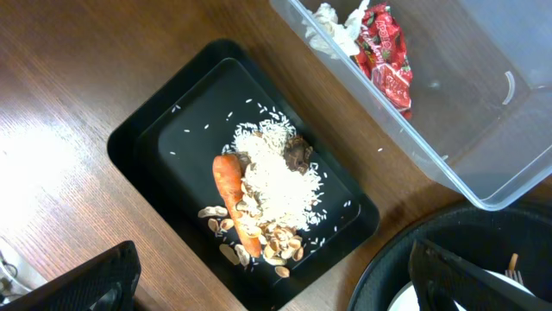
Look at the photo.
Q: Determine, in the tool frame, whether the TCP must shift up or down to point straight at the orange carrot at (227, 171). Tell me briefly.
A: It's down in the gripper's frame.
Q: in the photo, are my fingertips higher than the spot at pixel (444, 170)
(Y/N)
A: N.
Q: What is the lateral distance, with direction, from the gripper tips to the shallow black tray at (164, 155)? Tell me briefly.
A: Close to 13.5 cm to the left.
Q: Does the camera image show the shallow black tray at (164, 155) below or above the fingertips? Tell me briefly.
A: In the camera image, the shallow black tray at (164, 155) is above the fingertips.
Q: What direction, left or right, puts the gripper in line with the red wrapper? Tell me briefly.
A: Going by the photo, right.
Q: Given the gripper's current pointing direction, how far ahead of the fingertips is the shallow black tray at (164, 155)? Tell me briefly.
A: The shallow black tray at (164, 155) is 23.2 cm ahead.
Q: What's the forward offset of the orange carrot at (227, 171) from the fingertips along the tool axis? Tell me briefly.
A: 19.8 cm ahead.
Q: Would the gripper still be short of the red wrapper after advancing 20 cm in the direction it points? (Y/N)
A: Y
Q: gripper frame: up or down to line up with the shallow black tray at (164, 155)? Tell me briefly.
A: The gripper should go down.
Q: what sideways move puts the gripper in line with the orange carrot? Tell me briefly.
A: From here, 5.4 cm to the left.
